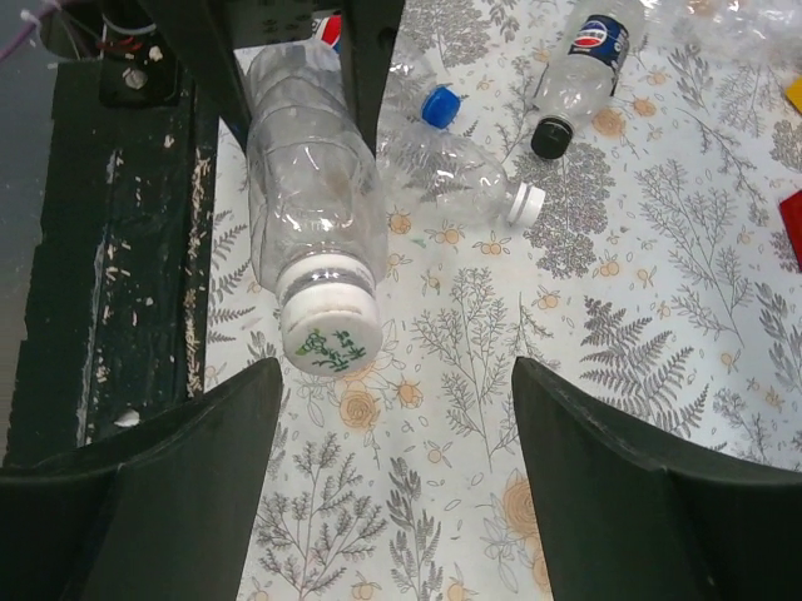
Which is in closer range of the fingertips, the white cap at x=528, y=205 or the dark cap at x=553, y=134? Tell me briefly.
Nearer: the white cap
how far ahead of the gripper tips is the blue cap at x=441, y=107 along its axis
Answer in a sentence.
It's 291 mm.
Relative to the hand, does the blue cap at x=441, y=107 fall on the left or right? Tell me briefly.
My answer: right.
